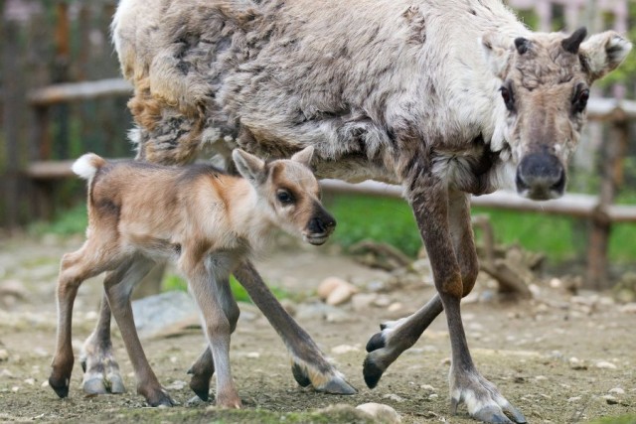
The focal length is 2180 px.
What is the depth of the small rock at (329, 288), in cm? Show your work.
Opposite edges: (319, 296), (342, 279)
Physical size ≈ 26.8 cm
Size in the image = √((342 − 319)² + (296 − 279)²) = 29 px
Distance from the camera = focal length × physical size ÷ size in the image = 2180 × 26.8 ÷ 29 = 2014.6 cm
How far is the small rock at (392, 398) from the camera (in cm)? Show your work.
Opposite edges: (383, 395), (404, 400)
Physical size ≈ 12.3 cm
Size in the image = √((404 − 383)² + (400 − 395)²) = 22 px
Distance from the camera = focal length × physical size ÷ size in the image = 2180 × 12.3 ÷ 22 = 1218.8 cm
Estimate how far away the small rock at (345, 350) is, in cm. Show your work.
Opposite edges: (330, 351), (358, 347)
Physical size ≈ 19.4 cm
Size in the image = √((358 − 330)² + (351 − 347)²) = 28 px
Distance from the camera = focal length × physical size ÷ size in the image = 2180 × 19.4 ÷ 28 = 1510.4 cm
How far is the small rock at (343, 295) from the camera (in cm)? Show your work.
Opposite edges: (330, 305), (351, 284)
Physical size ≈ 25.9 cm
Size in the image = √((351 − 330)² + (305 − 284)²) = 30 px
Distance from the camera = focal length × physical size ÷ size in the image = 2180 × 25.9 ÷ 30 = 1882.1 cm
